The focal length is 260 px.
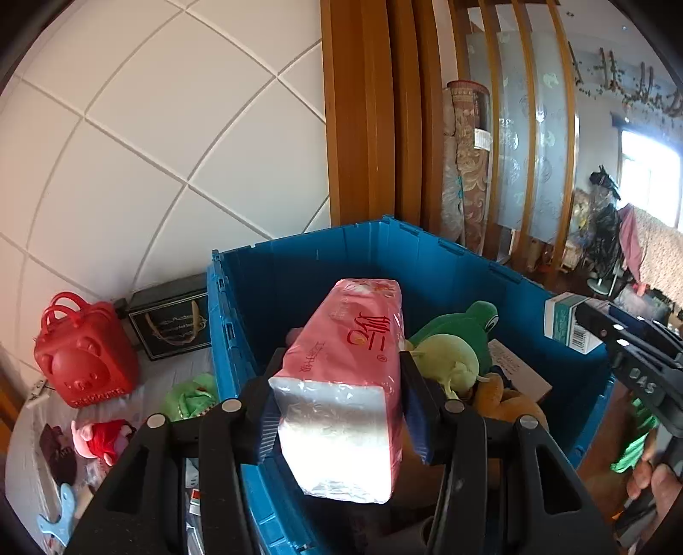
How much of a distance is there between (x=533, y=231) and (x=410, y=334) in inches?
41.21

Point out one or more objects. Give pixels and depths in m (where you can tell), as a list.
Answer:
- pale green plush (448, 363): 0.198 m
- green bag (188, 397): 0.467 m
- black box (171, 325): 0.580 m
- open blue bin (299, 256): 0.542 m
- green plush frog (471, 324): 0.258 m
- red bear handbag (81, 350)

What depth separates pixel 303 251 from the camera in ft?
1.775

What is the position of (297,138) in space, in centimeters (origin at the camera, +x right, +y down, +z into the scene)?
(-13.4, -46.9, 72.0)

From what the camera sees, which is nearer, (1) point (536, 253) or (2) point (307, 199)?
(2) point (307, 199)

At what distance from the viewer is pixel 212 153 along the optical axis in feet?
1.974

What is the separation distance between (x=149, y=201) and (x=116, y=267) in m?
0.215

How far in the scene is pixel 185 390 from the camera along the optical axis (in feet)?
1.630

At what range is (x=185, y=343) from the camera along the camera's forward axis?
0.615 meters

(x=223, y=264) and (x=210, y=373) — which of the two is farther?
(x=210, y=373)

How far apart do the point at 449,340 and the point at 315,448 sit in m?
0.163

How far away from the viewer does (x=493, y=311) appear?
26.6cm

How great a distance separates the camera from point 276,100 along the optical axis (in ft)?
2.056

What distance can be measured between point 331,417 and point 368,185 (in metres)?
0.822

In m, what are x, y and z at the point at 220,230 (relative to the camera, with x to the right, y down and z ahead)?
(-0.356, -0.170, 0.709)

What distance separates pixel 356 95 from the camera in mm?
644

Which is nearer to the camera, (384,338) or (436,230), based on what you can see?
(384,338)

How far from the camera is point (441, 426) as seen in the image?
2.80 inches
